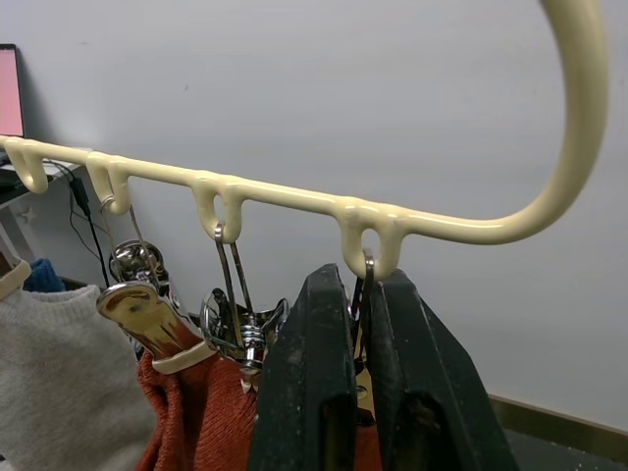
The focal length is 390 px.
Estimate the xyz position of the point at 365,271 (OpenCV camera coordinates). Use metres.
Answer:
(0.011, 0.008, 0.085)

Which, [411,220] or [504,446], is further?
[411,220]

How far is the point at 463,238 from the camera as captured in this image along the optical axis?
7.6cm

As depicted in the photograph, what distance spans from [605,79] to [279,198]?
6.7 cm

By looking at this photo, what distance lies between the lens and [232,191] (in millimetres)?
92

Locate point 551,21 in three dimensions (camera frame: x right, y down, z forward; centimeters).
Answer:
(4.1, -3.7, 6.6)

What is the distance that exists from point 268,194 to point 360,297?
0.032 m

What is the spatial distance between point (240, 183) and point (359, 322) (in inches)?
1.67

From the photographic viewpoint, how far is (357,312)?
0.090 meters

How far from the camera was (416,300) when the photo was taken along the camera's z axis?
0.251 ft

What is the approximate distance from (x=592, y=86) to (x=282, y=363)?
0.071 metres

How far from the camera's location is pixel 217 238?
0.342 ft

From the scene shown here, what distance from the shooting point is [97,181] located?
107 millimetres

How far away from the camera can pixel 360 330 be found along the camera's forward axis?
0.088 meters

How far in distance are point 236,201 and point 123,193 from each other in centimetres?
3.9

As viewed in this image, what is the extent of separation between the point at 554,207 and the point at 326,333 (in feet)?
0.157

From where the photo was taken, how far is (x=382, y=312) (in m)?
0.075

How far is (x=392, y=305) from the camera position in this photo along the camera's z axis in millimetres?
75

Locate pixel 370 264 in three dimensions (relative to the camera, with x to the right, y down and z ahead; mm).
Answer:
(12, 7, 85)
